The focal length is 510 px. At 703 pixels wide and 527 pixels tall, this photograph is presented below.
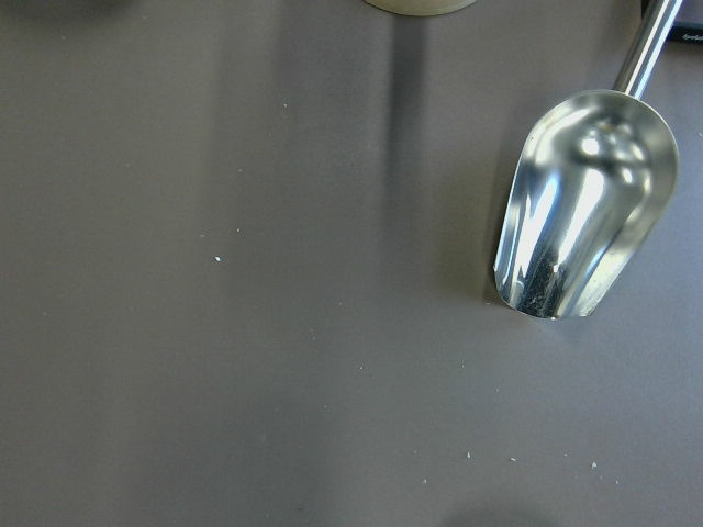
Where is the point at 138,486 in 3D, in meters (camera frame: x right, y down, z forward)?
(-0.132, 0.139, 0.313)

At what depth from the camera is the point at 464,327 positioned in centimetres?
33.8

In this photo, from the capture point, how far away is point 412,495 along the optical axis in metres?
0.32

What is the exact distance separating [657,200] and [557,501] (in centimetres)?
20.0

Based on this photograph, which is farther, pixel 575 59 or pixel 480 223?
pixel 575 59

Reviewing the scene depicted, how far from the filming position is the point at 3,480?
1.018 ft

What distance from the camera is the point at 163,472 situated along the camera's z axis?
31.5cm

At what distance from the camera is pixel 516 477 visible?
32.3 centimetres

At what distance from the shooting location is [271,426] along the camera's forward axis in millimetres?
323

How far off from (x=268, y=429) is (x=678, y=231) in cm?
31.1

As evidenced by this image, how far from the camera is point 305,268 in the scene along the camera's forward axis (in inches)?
13.43

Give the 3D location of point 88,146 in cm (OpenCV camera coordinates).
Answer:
(-18.2, -8.0, 35.0)

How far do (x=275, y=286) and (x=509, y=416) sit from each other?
0.17 metres

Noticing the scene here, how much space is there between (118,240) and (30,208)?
6.4 cm

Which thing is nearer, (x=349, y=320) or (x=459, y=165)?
(x=349, y=320)

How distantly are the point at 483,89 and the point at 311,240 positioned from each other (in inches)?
6.59

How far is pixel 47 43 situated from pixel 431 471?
39.7 centimetres

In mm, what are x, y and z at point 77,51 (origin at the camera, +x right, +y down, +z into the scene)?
(-197, -151, 362)

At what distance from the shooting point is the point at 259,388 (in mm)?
326

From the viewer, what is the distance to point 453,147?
360 mm
